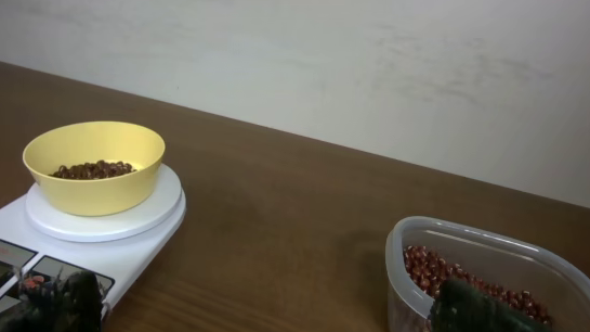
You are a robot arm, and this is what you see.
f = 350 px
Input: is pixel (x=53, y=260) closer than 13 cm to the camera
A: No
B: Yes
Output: A
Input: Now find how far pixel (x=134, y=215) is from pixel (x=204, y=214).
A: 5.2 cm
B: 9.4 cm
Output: B
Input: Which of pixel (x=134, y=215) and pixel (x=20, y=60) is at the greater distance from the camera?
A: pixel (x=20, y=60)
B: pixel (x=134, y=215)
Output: A
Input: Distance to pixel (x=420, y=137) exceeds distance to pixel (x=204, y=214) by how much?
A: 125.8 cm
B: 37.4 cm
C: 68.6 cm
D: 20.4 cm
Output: D
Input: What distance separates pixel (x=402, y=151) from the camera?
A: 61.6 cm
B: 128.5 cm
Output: A
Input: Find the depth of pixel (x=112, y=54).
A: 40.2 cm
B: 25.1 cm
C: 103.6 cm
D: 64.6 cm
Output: D
